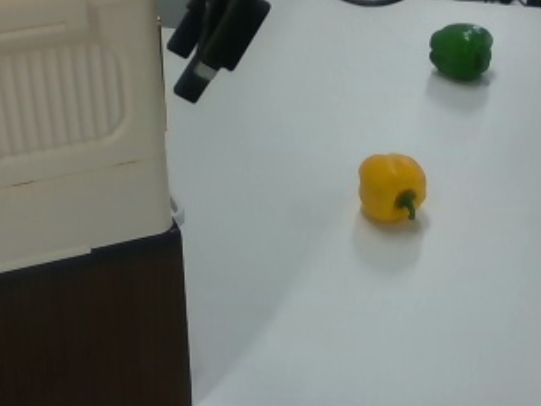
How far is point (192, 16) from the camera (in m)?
0.939
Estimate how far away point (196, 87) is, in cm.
87.2
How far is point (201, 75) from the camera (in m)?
0.864
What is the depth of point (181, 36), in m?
0.948
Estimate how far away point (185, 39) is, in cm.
95.1
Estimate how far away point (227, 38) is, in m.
0.865
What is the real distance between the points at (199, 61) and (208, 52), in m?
0.027
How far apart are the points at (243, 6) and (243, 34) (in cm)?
2.2
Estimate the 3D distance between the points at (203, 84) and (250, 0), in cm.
8.2
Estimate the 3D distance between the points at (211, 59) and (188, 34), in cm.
11.7
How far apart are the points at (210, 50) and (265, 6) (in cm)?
5.4
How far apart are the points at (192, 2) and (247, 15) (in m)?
0.121
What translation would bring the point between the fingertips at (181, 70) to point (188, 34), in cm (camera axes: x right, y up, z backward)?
0.5, 3.6, -2.8
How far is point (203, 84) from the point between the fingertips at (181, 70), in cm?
5.9
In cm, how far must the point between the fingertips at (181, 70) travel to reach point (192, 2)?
6.1
